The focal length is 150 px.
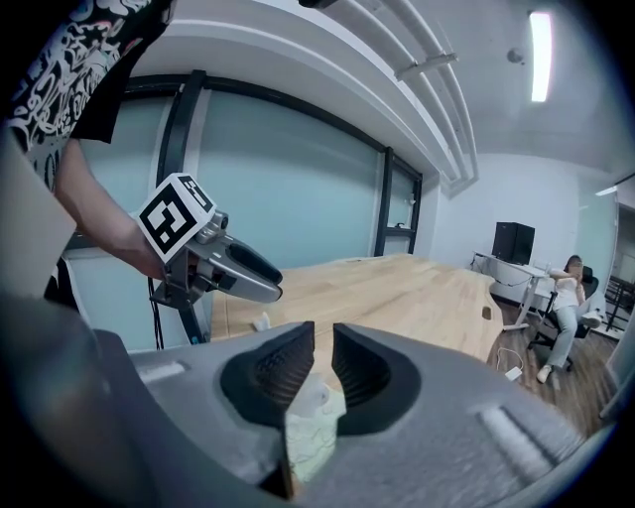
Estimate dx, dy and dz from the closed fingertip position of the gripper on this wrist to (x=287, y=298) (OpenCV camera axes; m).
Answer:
(-0.092, 0.088, 0.321)

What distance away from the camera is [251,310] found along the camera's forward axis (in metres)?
0.35

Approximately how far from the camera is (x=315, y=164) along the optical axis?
1.03 metres

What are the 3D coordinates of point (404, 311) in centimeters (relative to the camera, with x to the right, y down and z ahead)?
(24.2, 17.6, 38.6)

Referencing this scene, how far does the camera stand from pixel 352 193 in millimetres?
1295

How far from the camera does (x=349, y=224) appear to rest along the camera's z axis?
53.59 inches

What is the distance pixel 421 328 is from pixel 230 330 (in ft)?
1.44

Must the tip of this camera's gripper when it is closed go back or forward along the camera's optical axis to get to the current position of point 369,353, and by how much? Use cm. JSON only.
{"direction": "back", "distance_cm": 4.0}

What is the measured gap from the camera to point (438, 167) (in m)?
1.59

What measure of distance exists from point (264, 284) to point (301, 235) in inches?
37.04

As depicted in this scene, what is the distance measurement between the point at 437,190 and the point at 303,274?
2215 mm

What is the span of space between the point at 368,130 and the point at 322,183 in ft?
2.19

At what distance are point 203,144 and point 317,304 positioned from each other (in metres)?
1.02

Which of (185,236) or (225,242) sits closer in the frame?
(185,236)

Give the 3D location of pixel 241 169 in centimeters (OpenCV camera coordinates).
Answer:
(-47.6, -48.8, 77.9)

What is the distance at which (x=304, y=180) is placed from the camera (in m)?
1.02

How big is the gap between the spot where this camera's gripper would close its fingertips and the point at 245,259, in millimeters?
159

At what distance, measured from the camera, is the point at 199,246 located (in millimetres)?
141

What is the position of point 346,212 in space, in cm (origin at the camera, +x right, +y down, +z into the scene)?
(23.1, -33.4, 130.5)

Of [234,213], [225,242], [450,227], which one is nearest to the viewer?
[225,242]

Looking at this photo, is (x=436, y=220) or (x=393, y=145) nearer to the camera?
(x=393, y=145)

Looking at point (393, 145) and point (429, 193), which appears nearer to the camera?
point (393, 145)

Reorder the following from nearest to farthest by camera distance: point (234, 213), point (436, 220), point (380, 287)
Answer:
point (380, 287) < point (234, 213) < point (436, 220)

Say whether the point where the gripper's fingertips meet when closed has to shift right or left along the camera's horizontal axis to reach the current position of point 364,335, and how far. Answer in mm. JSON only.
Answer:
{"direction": "right", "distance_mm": 33}

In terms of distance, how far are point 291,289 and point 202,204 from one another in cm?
39.0

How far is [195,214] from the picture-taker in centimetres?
11.7

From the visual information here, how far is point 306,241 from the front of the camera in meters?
1.15
